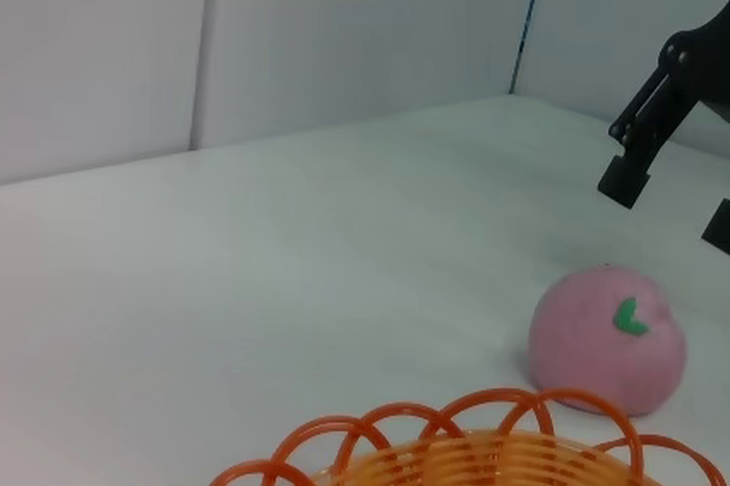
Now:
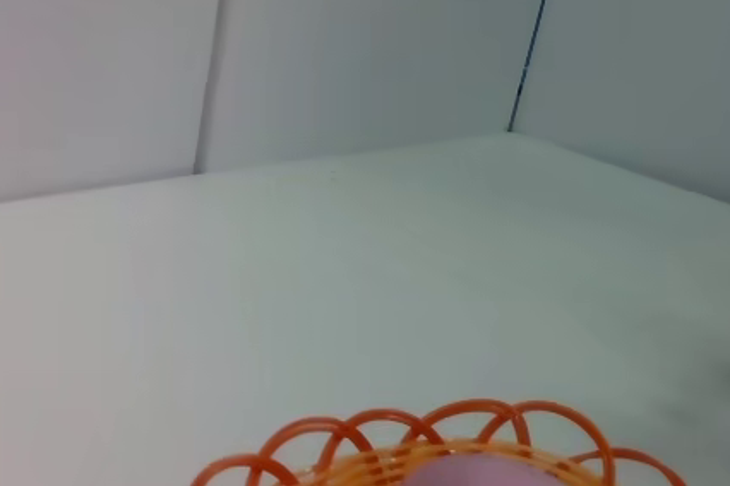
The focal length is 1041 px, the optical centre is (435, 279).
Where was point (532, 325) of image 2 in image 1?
hidden
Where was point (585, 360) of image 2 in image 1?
hidden
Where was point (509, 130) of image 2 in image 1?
[511, 92]
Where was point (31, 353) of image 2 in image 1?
[29, 349]
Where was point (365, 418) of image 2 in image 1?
[381, 414]
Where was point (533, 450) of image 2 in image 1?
[557, 440]
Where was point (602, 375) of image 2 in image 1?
hidden
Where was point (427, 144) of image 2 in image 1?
[427, 110]
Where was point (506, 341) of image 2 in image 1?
[519, 317]
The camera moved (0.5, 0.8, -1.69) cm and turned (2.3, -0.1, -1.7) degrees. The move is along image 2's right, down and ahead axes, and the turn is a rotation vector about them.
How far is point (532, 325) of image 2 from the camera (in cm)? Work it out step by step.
Match in image 1: hidden, so can't triangulate
Depth by eye ≈ 52.0 cm
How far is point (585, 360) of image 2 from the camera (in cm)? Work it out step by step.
Match in image 1: hidden, so can't triangulate
Depth by eye ≈ 49.4 cm
